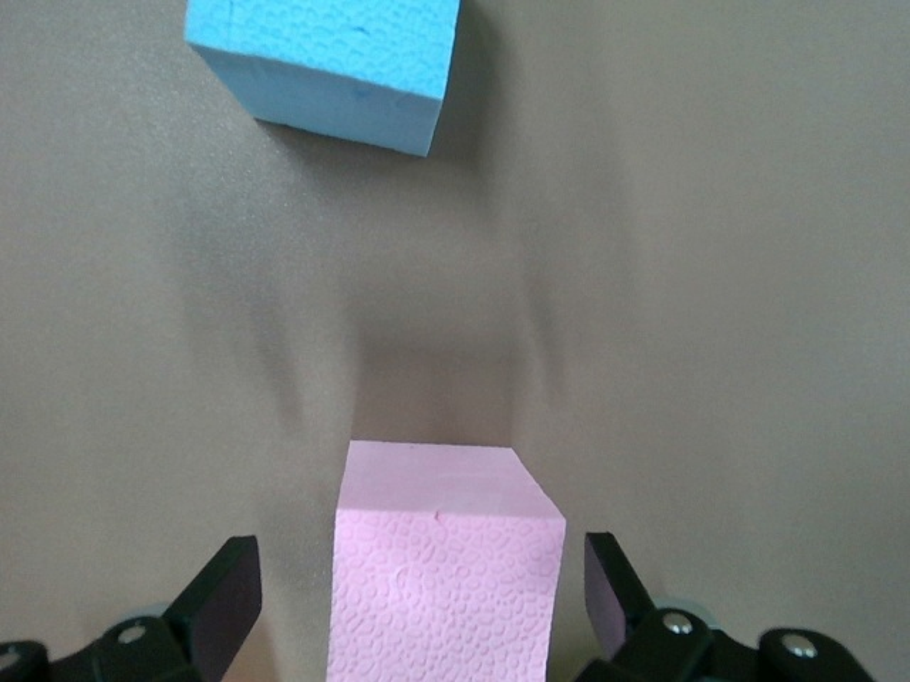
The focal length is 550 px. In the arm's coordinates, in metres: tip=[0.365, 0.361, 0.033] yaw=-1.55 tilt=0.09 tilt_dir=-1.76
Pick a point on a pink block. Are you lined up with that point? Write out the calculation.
Pink block: at (442, 569)
Going straight down, the gripper lands at: (422, 543)
Error right in the picture ≈ 0.005 m
Error up in the picture ≈ 0.006 m (measured in the arm's xy plane; from this camera angle, the point appears below the landing spot)
Picture right, in the arm's axes = (cos(yaw), sin(yaw)) = (cos(-1.55), sin(-1.55)) = (0.021, -1.000)
Picture up, in the arm's axes = (-sin(yaw), cos(yaw)) = (1.000, 0.021)
Move = error right * picture right + error up * picture up = 0.005 * (0.021, -1.000) + 0.006 * (1.000, 0.021) = (0.006, -0.005) m
Target = tip + move = (0.365, 0.361) + (0.006, -0.005) = (0.371, 0.356) m
Length of the move = sqrt(0.006^2 + (-0.005)^2) = 0.008 m
Lined up (within 0.02 m)? 0.008 < 0.02, so yes
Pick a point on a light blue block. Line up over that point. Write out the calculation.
Light blue block: at (326, 64)
Going straight down, the gripper lands at: (422, 543)
Error right in the picture ≈ -0.019 m
Error up in the picture ≈ 0.128 m
Picture right, in the arm's axes = (cos(yaw), sin(yaw)) = (cos(-1.55), sin(-1.55)) = (0.021, -1.000)
Picture up, in the arm's axes = (-sin(yaw), cos(yaw)) = (1.000, 0.021)
Move = error right * picture right + error up * picture up = -0.019 * (0.021, -1.000) + 0.128 * (1.000, 0.021) = (0.128, 0.022) m
Target = tip + move = (0.365, 0.361) + (0.128, 0.022) = (0.493, 0.383) m
Length of the move = sqrt(0.128^2 + 0.022^2) = 0.130 m
Already lined up (within 0.02 m)? 0.130 >= 0.02, so no
